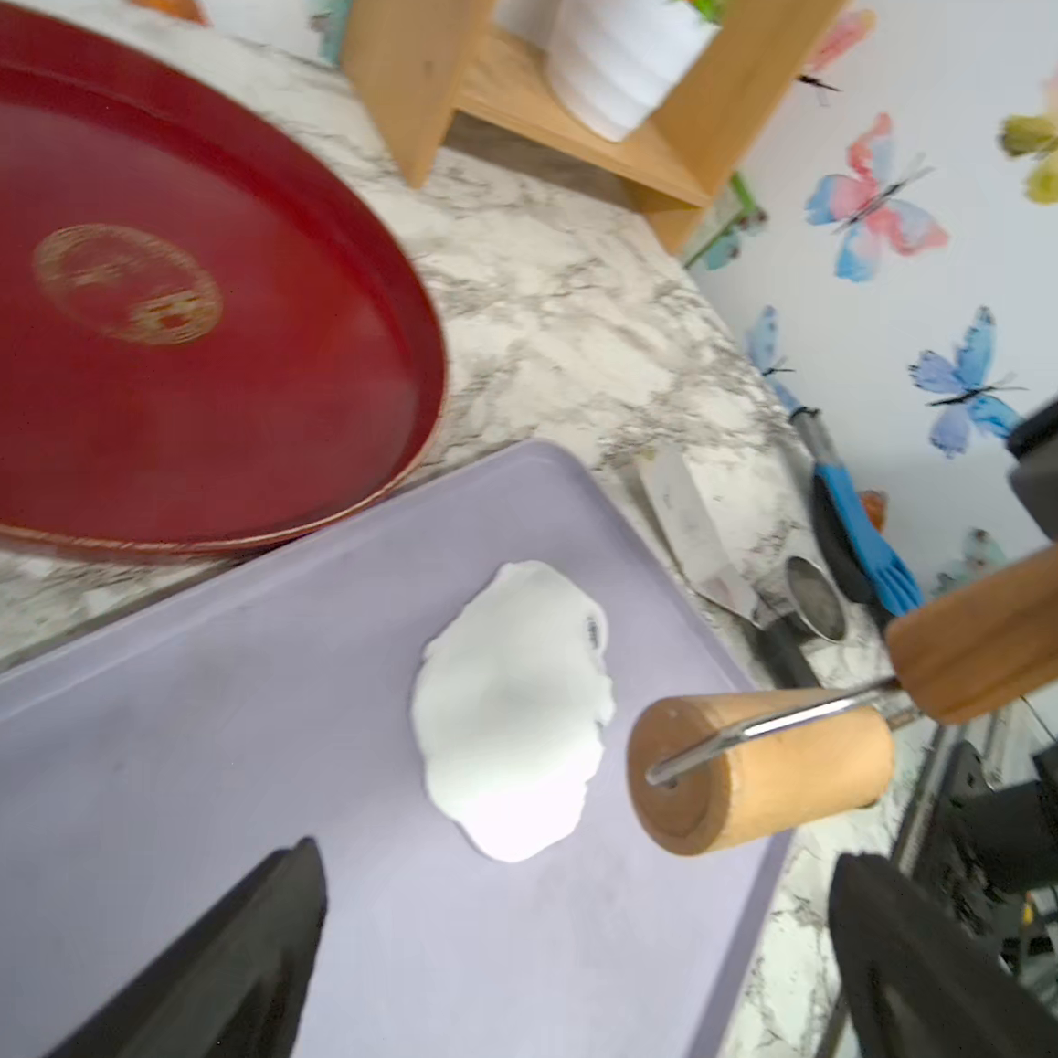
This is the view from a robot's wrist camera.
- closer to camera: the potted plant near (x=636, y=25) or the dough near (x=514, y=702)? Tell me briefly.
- The dough, by the look of it.
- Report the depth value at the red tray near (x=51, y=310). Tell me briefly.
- It's 26.0 cm away.
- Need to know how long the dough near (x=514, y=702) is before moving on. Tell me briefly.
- Around 14.4 cm long.
